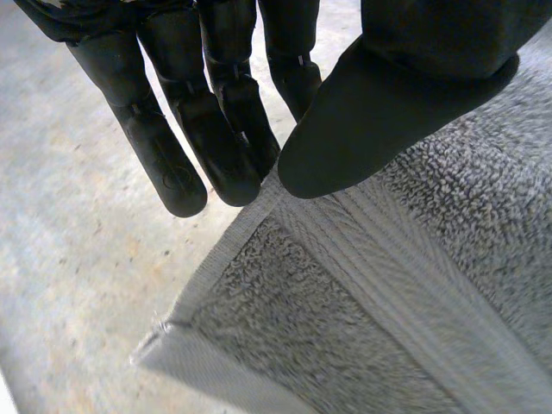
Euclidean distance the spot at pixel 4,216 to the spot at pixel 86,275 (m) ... 0.203
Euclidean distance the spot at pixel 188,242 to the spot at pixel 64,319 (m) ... 0.229
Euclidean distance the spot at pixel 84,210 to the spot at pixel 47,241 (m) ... 0.081
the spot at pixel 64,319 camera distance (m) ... 0.539
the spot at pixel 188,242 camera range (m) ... 0.574
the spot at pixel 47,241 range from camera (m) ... 0.583
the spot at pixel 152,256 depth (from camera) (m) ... 0.568
